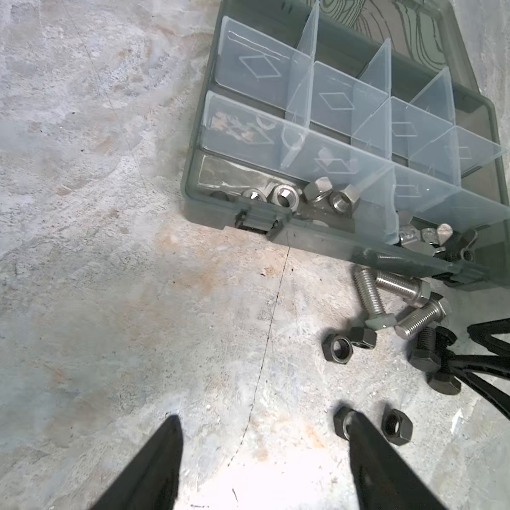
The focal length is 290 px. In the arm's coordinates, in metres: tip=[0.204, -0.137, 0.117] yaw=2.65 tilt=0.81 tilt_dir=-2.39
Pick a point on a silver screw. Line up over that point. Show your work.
Silver screw: at (435, 310)
Where the gripper would land: (210, 389)
Error right in the picture ≈ 0.191 m
Error up in the picture ≈ 0.054 m
Picture right, in the arm's axes = (cos(yaw), sin(yaw)) = (cos(2.65), sin(2.65)) = (-0.882, 0.472)
Picture up, in the arm's axes = (-sin(yaw), cos(yaw)) = (-0.472, -0.882)
Move = error right × picture right + error up × picture up = 0.191 × (-0.882, 0.472) + 0.054 × (-0.472, -0.882) = (-0.194, 0.043) m
Target = tip + move = (0.204, -0.137) + (-0.194, 0.043) = (0.010, -0.094) m
Distance to move = √((-0.194)² + 0.043²) = 0.199 m
Already lined up (within 0.02 m)? 0.199 ≥ 0.02, so no
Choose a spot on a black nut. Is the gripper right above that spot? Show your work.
Black nut: at (398, 427)
Where the gripper would land: (210, 389)
Error right in the picture ≈ 0.139 m
Error up in the picture ≈ -0.030 m
Picture right, in the arm's axes = (cos(yaw), sin(yaw)) = (cos(2.65), sin(2.65)) = (-0.882, 0.472)
Picture up, in the arm's axes = (-sin(yaw), cos(yaw)) = (-0.472, -0.882)
Move = error right × picture right + error up × picture up = 0.139 × (-0.882, 0.472) + (-0.030) × (-0.472, -0.882) = (-0.108, 0.092) m
Target = tip + move = (0.204, -0.137) + (-0.108, 0.092) = (0.096, -0.045) m
Distance to move = √((-0.108)² + 0.092²) = 0.142 m
Lined up (within 0.02 m)? 0.142 ≥ 0.02, so no
